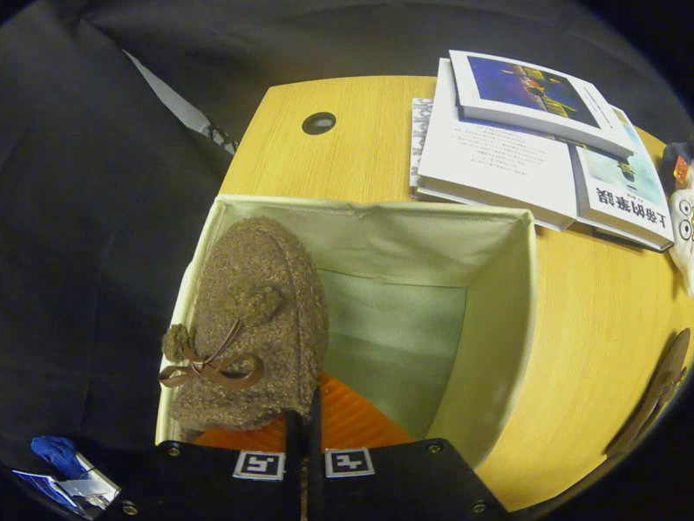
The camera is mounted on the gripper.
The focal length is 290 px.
[INFO] which nearer pixel (375,433) or pixel (430,108): pixel (375,433)
[INFO] pixel (375,433) → pixel (430,108) length: 414 millimeters
[INFO] pixel (511,133) → pixel (336,97) length: 338 millimeters
[INFO] greater camera distance (pixel (404,270), pixel (493,291)): pixel (404,270)
[INFO] Distance (pixel (404,270), pixel (493,291)): 92 millimeters
[INFO] pixel (511,133) vs pixel (336,97) closest: pixel (511,133)
